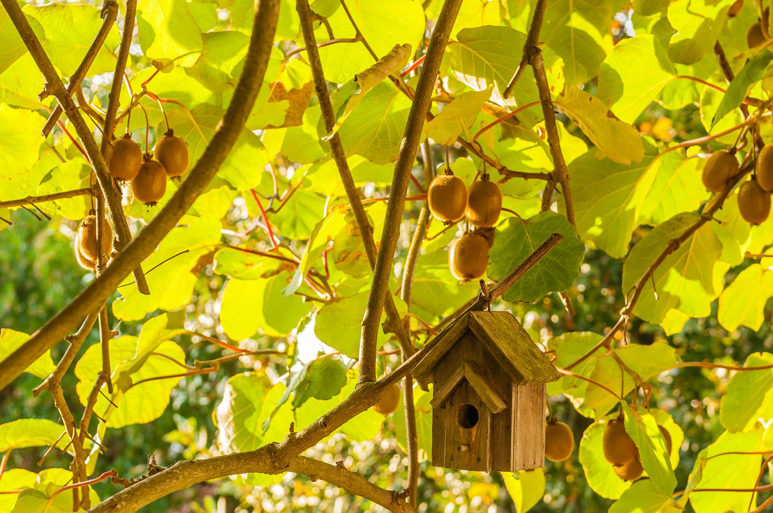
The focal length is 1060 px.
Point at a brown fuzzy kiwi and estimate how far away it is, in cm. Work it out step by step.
Position in the image: (447, 198)
Edges: (445, 174), (450, 223)
Size in the image = sqrt((450 - 445)^2 + (223 - 174)^2) = 49 px
Actual size: about 5.8 cm
Depth = focal length * actual size / size in the image = 1060 * 5.8 / 49 = 125.5 cm
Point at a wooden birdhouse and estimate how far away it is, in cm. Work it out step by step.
Position in the image: (488, 395)
Edges: (483, 311), (491, 469)
Size in the image = sqrt((491 - 483)^2 + (469 - 311)^2) = 158 px
Actual size: about 17.2 cm
Depth = focal length * actual size / size in the image = 1060 * 17.2 / 158 = 115.4 cm
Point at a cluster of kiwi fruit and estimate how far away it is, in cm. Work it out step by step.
Position in the image: (475, 213)
Edges: (448, 168), (476, 278)
Size in the image = sqrt((476 - 448)^2 + (278 - 168)^2) = 114 px
Actual size: about 13.7 cm
Depth = focal length * actual size / size in the image = 1060 * 13.7 / 114 = 127.4 cm
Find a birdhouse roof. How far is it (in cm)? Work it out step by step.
Position in the image: (498, 345)
Edges: (432, 342), (560, 376)
Size in the image = sqrt((560 - 432)^2 + (376 - 342)^2) = 132 px
Actual size: about 14.1 cm
Depth = focal length * actual size / size in the image = 1060 * 14.1 / 132 = 113.2 cm
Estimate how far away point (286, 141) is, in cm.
157.2
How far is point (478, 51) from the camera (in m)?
1.34
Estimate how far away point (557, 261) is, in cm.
125.6
